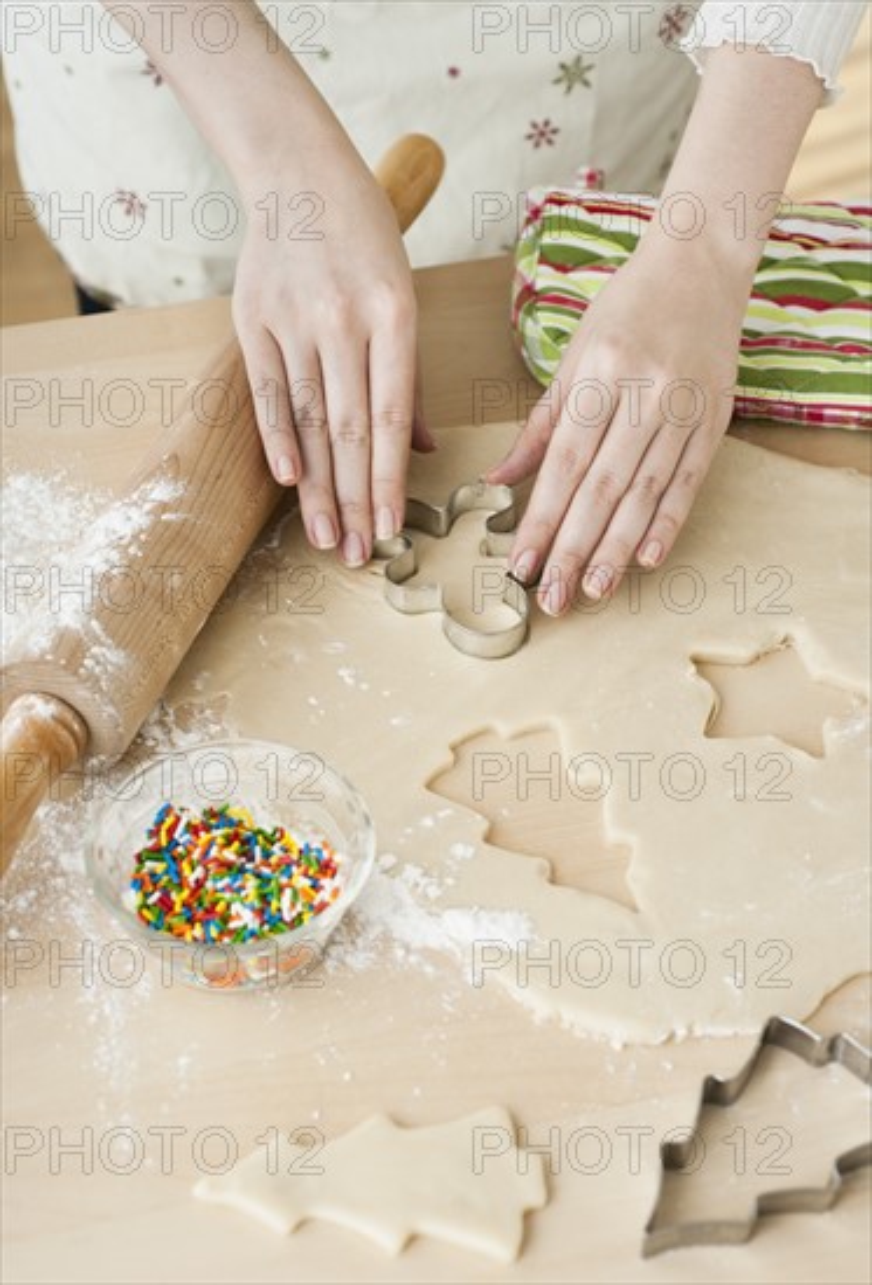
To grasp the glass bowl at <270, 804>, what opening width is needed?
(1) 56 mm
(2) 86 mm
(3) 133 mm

(2)

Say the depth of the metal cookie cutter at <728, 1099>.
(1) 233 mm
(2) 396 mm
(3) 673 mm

(3)

